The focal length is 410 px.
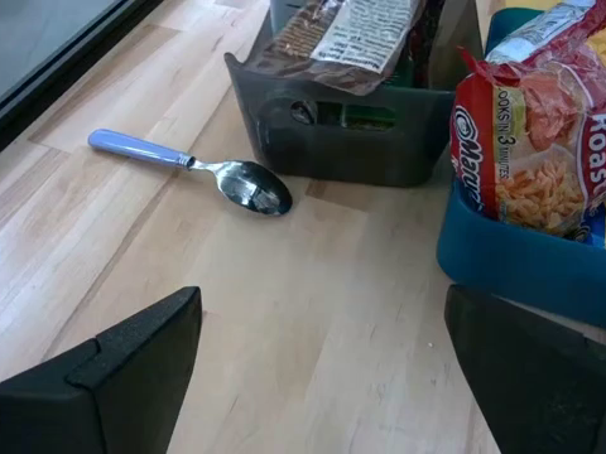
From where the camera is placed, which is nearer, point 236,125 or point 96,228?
point 96,228

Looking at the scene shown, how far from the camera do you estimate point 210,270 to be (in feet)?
0.781

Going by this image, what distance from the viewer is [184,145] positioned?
0.976ft

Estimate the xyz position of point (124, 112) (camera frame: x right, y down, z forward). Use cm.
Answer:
(-14.2, -9.1, 31.9)

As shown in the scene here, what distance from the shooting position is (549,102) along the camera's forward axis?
0.513 feet

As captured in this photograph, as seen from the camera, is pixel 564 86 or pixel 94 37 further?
pixel 94 37

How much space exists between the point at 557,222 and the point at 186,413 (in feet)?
0.627

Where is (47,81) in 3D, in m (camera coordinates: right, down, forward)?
(-0.207, -0.118, 0.322)

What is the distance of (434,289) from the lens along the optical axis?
23.0 cm

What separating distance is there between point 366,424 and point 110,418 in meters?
0.155

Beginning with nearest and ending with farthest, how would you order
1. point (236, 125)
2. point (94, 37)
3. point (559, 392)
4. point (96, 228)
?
1. point (559, 392)
2. point (96, 228)
3. point (236, 125)
4. point (94, 37)

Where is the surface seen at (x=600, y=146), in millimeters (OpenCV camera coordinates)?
(120, -32, 169)

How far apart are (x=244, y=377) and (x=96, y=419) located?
0.152 meters

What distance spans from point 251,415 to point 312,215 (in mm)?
122

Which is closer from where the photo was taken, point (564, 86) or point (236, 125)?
point (564, 86)

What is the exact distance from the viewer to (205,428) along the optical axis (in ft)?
0.622

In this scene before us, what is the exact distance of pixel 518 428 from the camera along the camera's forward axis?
8.0 cm

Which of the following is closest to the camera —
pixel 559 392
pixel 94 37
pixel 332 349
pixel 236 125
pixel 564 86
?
pixel 559 392

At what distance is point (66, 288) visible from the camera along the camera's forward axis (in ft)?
0.760

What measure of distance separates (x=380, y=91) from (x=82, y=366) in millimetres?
185

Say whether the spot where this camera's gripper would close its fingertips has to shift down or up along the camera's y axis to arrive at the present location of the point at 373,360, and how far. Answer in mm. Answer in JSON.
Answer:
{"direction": "down", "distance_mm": 47}

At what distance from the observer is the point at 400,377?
0.203m

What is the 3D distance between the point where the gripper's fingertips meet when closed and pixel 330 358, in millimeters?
110

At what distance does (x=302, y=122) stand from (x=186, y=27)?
23.4 cm

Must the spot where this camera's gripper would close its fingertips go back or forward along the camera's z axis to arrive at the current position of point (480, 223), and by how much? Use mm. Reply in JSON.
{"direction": "forward", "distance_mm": 74}

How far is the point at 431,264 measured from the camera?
0.239 meters

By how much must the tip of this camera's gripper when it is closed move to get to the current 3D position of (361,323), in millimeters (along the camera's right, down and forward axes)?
(25, 31, 109)
